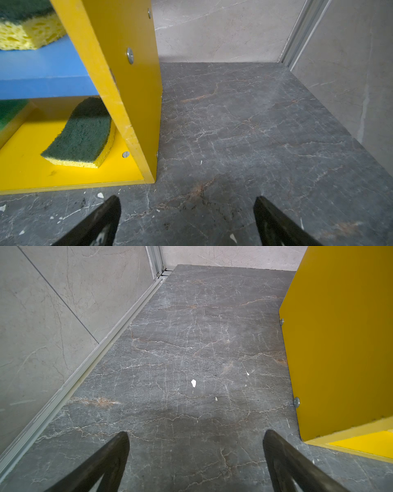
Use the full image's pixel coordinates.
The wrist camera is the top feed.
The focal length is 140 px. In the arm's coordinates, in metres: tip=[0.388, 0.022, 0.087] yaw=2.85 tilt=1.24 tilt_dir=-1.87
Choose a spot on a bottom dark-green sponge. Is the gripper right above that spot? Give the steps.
Bottom dark-green sponge: pixel (83, 136)
Going straight down, the gripper lands at: (185, 226)
Offset right in the picture ≈ -0.137 m
Offset up in the picture ≈ 0.089 m
Picture right, in the arm's axes = (cos(yaw), sin(yaw)) = (cos(2.85), sin(2.85)) = (-0.958, 0.287)
Picture up, in the arm's axes = (-sin(yaw), cos(yaw)) = (-0.287, -0.958)
Move = offset right × picture right + offset up × picture up = -0.137 × (-0.958, 0.287) + 0.089 × (-0.287, -0.958) = (0.106, -0.125) m
New position = tip + move = (0.388, 0.022) + (0.106, -0.125) = (0.494, -0.103) m
Distance to move = √(0.106² + (-0.125)²) = 0.164 m
Lined up (within 0.02 m)? 0.164 ≥ 0.02, so no
